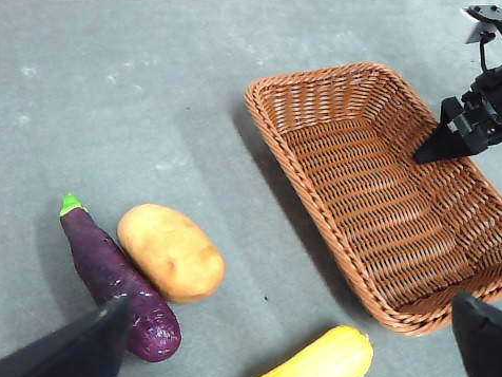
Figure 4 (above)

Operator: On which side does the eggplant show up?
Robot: Left
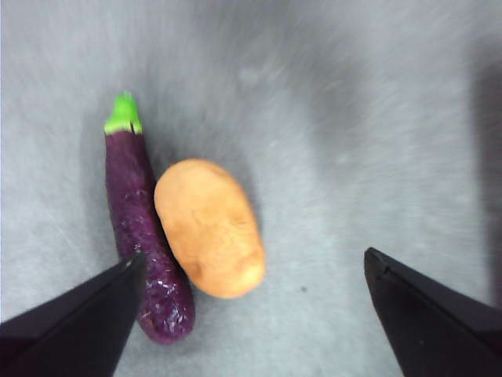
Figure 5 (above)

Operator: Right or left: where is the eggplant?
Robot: Left
